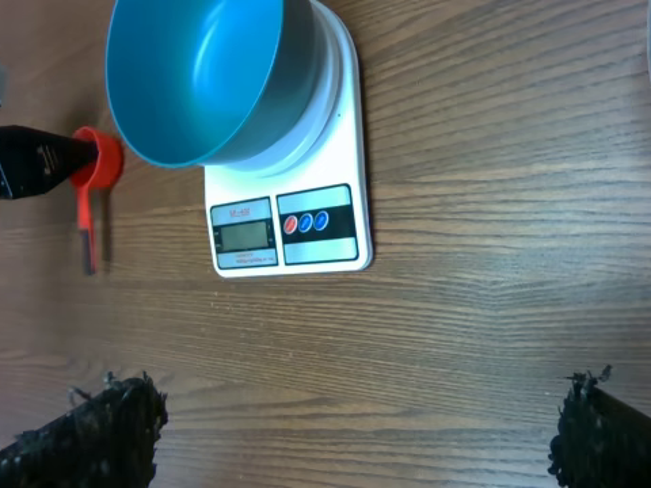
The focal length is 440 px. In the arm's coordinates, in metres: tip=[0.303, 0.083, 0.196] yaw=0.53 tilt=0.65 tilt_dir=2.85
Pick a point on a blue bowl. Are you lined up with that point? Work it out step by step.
Blue bowl: pixel (212, 60)
Going straight down, the gripper lands at: (516, 306)
Gap right in the image ~ -0.226 m
Gap up in the image ~ 0.187 m
Image right, in the arm's axes = (cos(yaw), sin(yaw)) = (cos(0.53), sin(0.53)) = (0.863, 0.506)
Image up, in the arm's axes = (-sin(yaw), cos(yaw)) = (-0.506, 0.863)
Move = gap right * image right + gap up * image up = -0.226 * (0.863, 0.506) + 0.187 * (-0.506, 0.863) = (-0.290, 0.047) m
Goal = tip + move = (0.303, 0.083) + (-0.290, 0.047) = (0.013, 0.130) m
Distance to move = sqrt((-0.290)**2 + 0.047**2) = 0.294 m
Lined up (within 0.02 m)? 0.294 >= 0.02, so no
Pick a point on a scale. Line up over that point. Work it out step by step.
Scale: pixel (284, 195)
Going straight down, the gripper lands at: (516, 306)
Gap right in the image ~ -0.169 m
Gap up in the image ~ 0.077 m
Image right, in the arm's axes = (cos(yaw), sin(yaw)) = (cos(0.53), sin(0.53)) = (0.863, 0.506)
Image up, in the arm's axes = (-sin(yaw), cos(yaw)) = (-0.506, 0.863)
Move = gap right * image right + gap up * image up = -0.169 * (0.863, 0.506) + 0.077 * (-0.506, 0.863) = (-0.185, -0.019) m
Goal = tip + move = (0.303, 0.083) + (-0.185, -0.019) = (0.118, 0.064) m
Distance to move = sqrt((-0.185)**2 + (-0.019)**2) = 0.186 m
Lined up already (within 0.02 m)? 0.186 >= 0.02, so no
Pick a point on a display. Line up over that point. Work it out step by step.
Display: pixel (244, 236)
Going straight down, the gripper lands at: (516, 306)
Gap right in the image ~ -0.212 m
Gap up in the image ~ 0.046 m
Image right, in the arm's axes = (cos(yaw), sin(yaw)) = (cos(0.53), sin(0.53)) = (0.863, 0.506)
Image up, in the arm's axes = (-sin(yaw), cos(yaw)) = (-0.506, 0.863)
Move = gap right * image right + gap up * image up = -0.212 * (0.863, 0.506) + 0.046 * (-0.506, 0.863) = (-0.206, -0.068) m
Goal = tip + move = (0.303, 0.083) + (-0.206, -0.068) = (0.097, 0.015) m
Distance to move = sqrt((-0.206)**2 + (-0.068)**2) = 0.217 m
Lined up already (within 0.02 m)? 0.217 >= 0.02, so no
